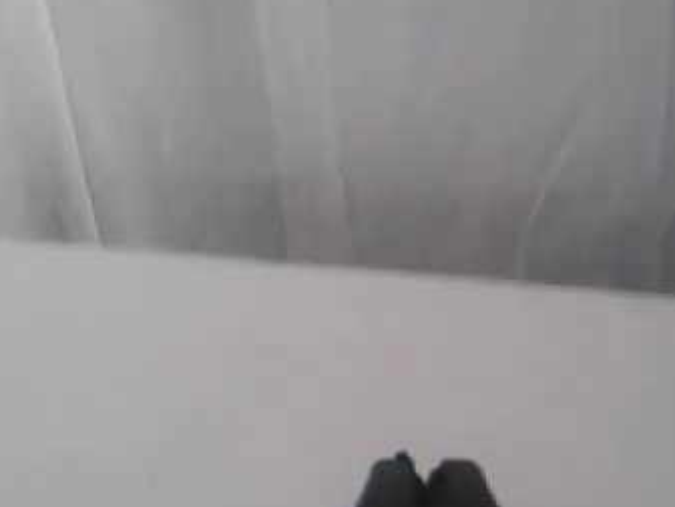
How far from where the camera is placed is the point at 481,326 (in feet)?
2.454

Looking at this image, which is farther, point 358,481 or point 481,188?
point 481,188

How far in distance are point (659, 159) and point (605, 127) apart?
0.174 ft

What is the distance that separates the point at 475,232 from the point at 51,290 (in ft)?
1.185

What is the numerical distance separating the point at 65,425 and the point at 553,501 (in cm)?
31.1

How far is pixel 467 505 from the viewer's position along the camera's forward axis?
10.1 centimetres

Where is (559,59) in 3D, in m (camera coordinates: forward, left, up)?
(0.781, -0.177, 0.155)

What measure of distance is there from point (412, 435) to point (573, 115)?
1.074ft

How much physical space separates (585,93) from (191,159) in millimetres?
356

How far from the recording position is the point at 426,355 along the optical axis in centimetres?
71.0

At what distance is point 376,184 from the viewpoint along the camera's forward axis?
87.0 centimetres

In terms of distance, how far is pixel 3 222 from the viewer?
1.005 meters

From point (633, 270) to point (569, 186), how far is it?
9.9 centimetres

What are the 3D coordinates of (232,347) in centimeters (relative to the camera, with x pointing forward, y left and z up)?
(73.7, 7.7, -6.9)

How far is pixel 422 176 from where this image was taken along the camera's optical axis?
85.5 cm

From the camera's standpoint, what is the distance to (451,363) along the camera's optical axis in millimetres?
696

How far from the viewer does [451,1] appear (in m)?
0.776

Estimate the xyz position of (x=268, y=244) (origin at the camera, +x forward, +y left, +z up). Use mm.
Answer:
(928, 64, 8)

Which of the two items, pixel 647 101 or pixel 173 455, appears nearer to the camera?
pixel 173 455

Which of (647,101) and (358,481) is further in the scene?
(647,101)

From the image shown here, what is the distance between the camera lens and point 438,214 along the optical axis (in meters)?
0.868
